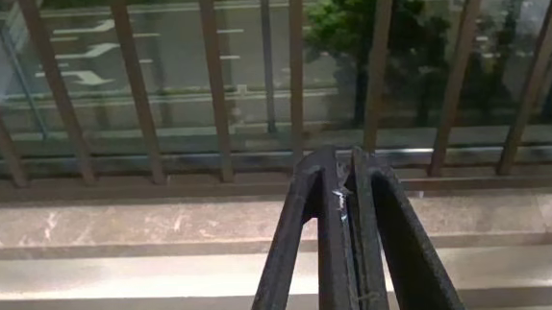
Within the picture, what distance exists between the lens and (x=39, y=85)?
3.366 feet

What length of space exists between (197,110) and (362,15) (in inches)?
12.40

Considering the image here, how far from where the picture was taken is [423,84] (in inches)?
40.21

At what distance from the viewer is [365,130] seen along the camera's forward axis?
1.066 metres

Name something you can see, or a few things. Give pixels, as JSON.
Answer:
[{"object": "window ledge", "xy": [151, 221]}]

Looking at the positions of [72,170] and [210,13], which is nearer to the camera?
[210,13]

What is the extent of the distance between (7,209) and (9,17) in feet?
1.249

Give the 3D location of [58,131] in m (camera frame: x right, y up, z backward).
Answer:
(-0.376, 0.041, -1.099)

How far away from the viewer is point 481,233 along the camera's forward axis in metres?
1.092

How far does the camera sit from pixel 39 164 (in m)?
1.136

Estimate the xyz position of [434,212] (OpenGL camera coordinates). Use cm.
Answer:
(28.8, -10.3, -112.7)

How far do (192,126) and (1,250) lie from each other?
404mm

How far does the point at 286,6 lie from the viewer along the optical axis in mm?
912

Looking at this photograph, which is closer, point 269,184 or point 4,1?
point 4,1

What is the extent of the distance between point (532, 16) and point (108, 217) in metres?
0.780

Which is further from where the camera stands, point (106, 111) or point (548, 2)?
point (106, 111)

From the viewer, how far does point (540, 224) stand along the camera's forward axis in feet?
3.612

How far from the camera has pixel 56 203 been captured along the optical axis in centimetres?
114.9
